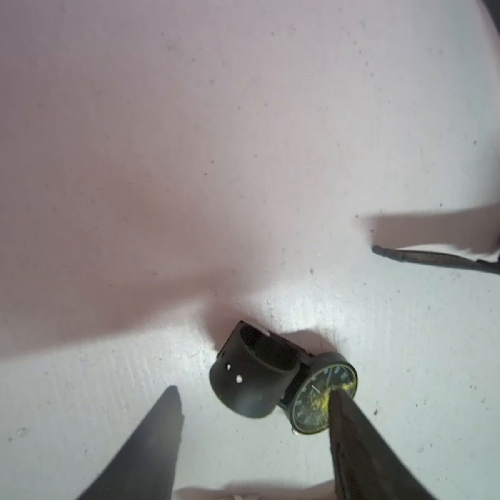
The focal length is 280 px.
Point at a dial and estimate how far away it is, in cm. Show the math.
Position in the image: (335, 376)
Edges: (295, 429), (349, 364)
Span in the image = √((349 − 295)² + (429 − 364)²) = 85 px
Actual span ≈ 3.9 cm
Depth = focal length × actual span ÷ span in the image = 280 × 3.9 ÷ 85 = 12.8 cm
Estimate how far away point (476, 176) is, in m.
0.15
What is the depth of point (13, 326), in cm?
10.4
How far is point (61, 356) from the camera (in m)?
0.11
